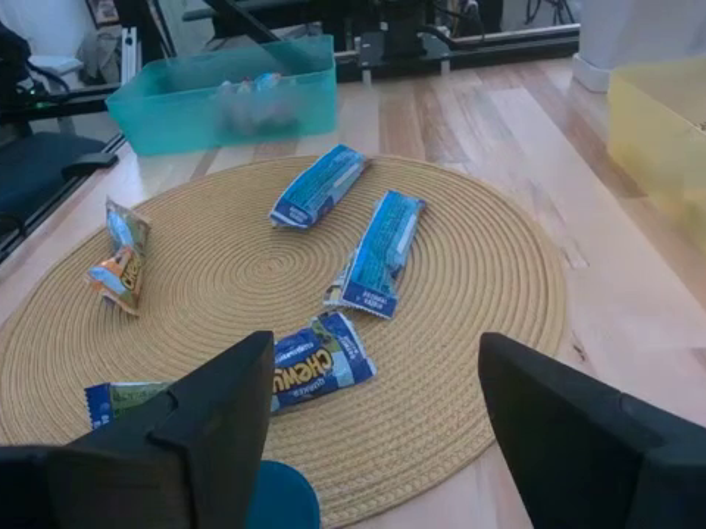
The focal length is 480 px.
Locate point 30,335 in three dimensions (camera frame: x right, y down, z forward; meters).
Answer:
(-0.215, 0.047, 0.308)

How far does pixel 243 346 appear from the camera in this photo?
0.312 ft

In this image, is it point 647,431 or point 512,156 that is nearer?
point 647,431

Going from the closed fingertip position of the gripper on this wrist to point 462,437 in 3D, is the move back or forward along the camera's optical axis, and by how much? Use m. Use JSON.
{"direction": "forward", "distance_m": 0.098}

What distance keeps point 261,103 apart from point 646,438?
0.519m

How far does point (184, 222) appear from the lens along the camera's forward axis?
402 millimetres

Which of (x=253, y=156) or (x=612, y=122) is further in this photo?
(x=253, y=156)

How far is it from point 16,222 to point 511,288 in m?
0.439

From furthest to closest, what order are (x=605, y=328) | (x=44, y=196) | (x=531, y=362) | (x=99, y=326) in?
1. (x=44, y=196)
2. (x=99, y=326)
3. (x=605, y=328)
4. (x=531, y=362)

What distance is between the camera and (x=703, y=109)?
410 mm

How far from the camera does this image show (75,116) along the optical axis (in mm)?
760

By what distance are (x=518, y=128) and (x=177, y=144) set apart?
374 mm

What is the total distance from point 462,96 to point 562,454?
1.875 feet

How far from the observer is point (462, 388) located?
0.743ft

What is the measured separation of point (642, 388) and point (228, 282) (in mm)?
241

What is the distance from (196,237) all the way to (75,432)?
0.182 m

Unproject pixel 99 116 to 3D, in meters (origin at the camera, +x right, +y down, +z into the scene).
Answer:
(-0.409, -0.238, 0.753)

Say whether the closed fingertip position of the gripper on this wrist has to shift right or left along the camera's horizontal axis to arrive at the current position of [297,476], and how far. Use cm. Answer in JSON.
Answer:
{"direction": "left", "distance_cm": 2.2}

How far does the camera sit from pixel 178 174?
505 mm

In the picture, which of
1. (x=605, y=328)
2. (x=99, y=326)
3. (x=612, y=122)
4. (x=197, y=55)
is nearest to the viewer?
(x=605, y=328)

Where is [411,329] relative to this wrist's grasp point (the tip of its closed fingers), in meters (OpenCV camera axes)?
(0.025, 0.016, 0.150)

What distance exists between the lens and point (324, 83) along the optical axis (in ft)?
1.685

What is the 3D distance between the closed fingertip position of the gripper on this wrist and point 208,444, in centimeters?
5.2

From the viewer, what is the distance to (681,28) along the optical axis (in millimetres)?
487

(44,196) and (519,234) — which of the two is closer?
(519,234)

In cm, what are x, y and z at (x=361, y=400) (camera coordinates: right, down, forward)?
(0.4, 6.4, 22.6)

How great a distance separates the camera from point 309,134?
546 millimetres
